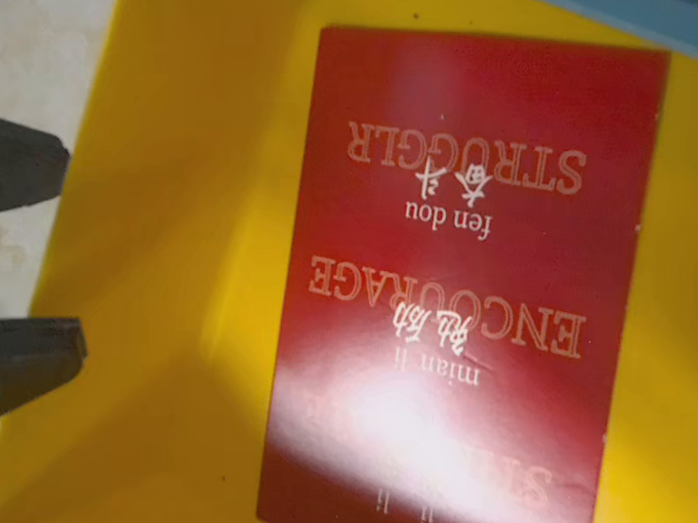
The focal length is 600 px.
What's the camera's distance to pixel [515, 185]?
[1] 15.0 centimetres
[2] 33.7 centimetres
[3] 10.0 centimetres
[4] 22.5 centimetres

1

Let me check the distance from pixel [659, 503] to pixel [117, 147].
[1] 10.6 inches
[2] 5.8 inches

2

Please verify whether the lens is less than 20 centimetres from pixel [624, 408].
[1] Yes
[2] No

1

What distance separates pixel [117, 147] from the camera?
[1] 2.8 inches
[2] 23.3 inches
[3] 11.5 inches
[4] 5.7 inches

4

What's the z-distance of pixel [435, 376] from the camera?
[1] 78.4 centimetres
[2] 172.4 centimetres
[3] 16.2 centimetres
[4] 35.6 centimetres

3

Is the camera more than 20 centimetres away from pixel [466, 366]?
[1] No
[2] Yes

1

